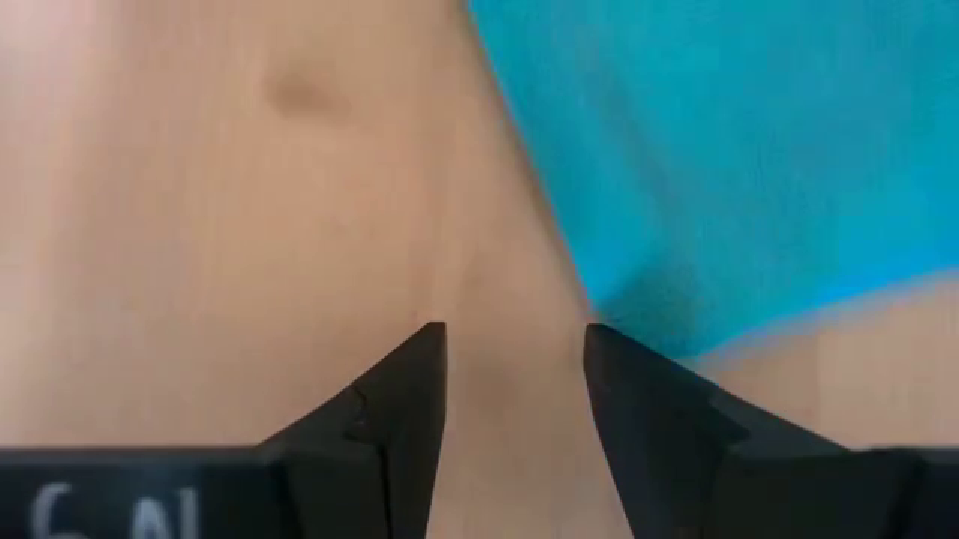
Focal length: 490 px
For a straight-on approach to the teal towel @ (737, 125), shift the end effector 5.1 centimetres to the right and 4.7 centimetres up.
